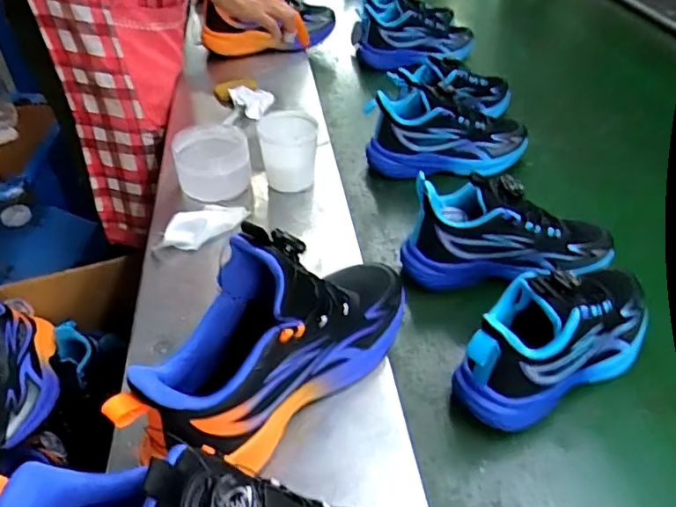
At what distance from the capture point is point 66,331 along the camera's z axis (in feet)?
2.640

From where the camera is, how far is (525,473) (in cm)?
43.5

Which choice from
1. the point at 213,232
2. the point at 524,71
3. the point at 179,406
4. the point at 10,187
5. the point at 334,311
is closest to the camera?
the point at 179,406

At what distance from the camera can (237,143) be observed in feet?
2.304

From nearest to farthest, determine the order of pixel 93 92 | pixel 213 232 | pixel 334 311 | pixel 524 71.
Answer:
pixel 334 311
pixel 213 232
pixel 93 92
pixel 524 71

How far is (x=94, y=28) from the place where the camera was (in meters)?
0.784

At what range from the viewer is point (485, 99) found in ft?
2.762

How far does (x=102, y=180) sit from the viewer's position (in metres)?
0.927

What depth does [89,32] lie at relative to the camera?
0.780 meters

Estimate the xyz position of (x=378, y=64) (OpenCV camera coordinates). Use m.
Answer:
(0.078, -0.368, 1.065)

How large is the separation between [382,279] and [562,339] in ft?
0.520

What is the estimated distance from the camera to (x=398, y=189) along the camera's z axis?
0.745 m

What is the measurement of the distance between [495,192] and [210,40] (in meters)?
0.711

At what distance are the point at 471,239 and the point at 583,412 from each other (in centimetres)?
18.6

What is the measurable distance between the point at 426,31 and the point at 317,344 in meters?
0.782

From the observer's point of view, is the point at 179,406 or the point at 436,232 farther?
the point at 436,232

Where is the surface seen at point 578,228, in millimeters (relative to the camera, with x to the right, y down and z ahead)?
(254, -27, 578)

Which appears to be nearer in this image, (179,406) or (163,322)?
(179,406)

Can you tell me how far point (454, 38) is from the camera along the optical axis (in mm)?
1038

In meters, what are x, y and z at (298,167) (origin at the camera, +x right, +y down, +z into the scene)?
(-0.048, -0.105, 0.666)

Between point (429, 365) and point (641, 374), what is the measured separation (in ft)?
0.641

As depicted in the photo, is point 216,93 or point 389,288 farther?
point 216,93

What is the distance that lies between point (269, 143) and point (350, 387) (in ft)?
1.031
